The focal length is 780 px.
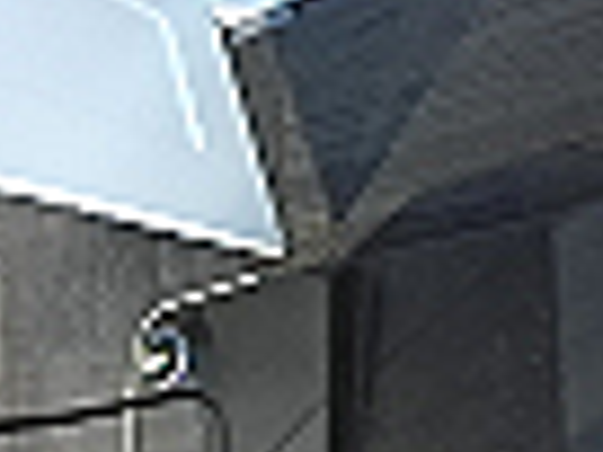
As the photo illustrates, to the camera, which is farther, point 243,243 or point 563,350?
point 243,243

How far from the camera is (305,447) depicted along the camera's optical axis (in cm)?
60.6

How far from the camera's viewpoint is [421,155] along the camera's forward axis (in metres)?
0.929

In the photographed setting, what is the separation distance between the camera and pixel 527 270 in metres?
0.585

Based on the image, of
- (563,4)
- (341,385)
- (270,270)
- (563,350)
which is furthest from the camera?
(270,270)

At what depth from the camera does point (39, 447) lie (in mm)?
1223

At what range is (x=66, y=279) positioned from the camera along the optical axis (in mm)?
1251

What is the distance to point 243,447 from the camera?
645 millimetres

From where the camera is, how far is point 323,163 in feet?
3.322

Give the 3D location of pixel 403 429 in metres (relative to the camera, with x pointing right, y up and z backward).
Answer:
(0.080, -0.160, -0.591)

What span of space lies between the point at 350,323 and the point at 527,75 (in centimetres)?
39.2

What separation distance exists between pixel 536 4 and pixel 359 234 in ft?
1.095

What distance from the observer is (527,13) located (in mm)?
877

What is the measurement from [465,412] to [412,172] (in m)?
0.420

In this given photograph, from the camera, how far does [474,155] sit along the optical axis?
88.5cm

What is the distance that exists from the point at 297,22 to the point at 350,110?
16.5cm

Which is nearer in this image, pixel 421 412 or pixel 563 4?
pixel 421 412

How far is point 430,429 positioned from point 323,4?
2.165ft

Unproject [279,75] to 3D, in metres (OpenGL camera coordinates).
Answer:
(-0.027, 0.203, -1.083)

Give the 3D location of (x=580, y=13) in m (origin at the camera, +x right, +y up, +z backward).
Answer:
(0.303, 0.230, -0.837)

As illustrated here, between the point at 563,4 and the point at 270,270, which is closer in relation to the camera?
the point at 563,4

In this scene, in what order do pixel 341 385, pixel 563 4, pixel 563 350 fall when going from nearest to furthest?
pixel 563 350 → pixel 341 385 → pixel 563 4

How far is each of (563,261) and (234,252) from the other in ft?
1.953
